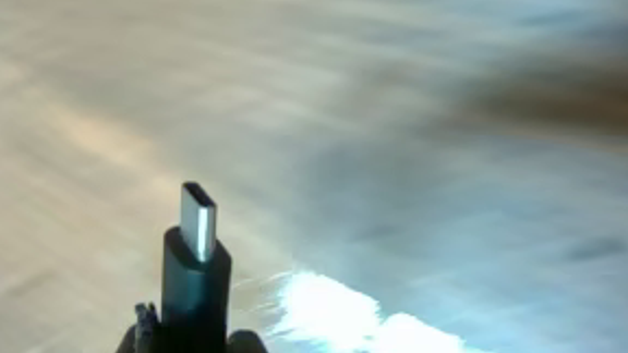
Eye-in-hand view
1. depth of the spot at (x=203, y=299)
About 8.7 cm
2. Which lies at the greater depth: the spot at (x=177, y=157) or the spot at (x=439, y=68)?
The spot at (x=177, y=157)
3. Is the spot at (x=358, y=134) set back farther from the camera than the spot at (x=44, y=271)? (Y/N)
N
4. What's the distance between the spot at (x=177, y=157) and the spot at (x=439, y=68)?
About 5.8 cm
